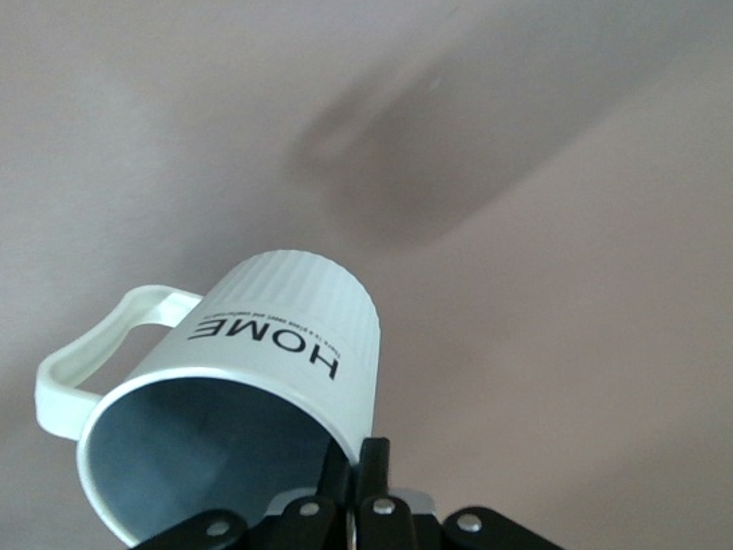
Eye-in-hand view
| sensor-to-surface at (440,210) distance | 30.6 cm |
| sensor-to-surface at (218,104) distance | 28.3 cm |
| sensor-to-cup near (250,378) distance | 13.4 cm |
| sensor-to-surface at (170,207) distance | 31.2 cm |
